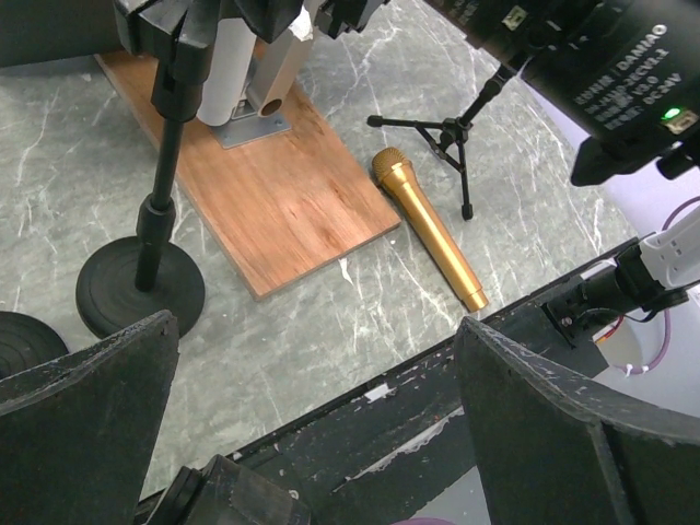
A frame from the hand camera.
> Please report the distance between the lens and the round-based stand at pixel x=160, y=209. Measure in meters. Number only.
0.313
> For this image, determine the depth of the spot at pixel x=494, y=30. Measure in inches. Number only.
5.9
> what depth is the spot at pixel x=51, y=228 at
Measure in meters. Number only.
0.422
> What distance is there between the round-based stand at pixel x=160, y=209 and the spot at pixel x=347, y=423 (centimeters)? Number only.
26.8
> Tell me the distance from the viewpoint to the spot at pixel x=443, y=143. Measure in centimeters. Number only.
65.9
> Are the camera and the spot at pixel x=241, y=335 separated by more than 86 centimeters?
no
